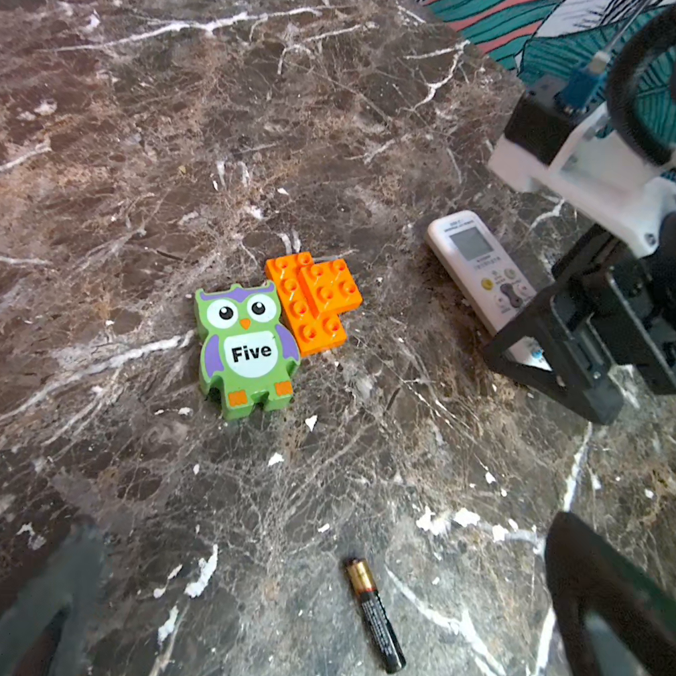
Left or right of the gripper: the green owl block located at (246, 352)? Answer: Left.
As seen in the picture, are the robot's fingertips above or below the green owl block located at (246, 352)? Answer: Below.
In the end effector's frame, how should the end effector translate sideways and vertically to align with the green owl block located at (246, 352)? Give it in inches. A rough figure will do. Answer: Left 1 in, down 2 in.
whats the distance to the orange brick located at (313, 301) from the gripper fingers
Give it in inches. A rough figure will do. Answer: 7 in.
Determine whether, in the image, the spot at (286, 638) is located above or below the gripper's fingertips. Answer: Below.
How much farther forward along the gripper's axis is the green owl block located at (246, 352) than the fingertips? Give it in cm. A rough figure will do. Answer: 15 cm.
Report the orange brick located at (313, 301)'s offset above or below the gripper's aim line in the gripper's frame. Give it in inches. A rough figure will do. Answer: Down 2 in.
